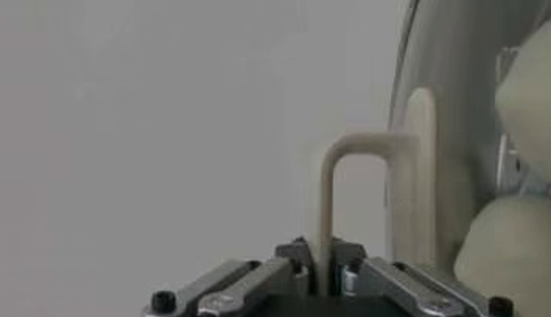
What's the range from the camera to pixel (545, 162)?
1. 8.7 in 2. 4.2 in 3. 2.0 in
1.

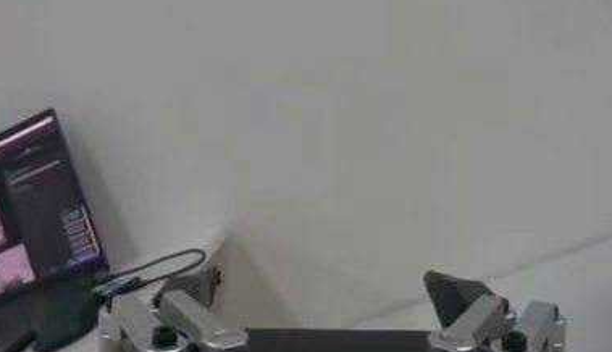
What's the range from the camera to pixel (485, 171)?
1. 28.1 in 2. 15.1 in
1.

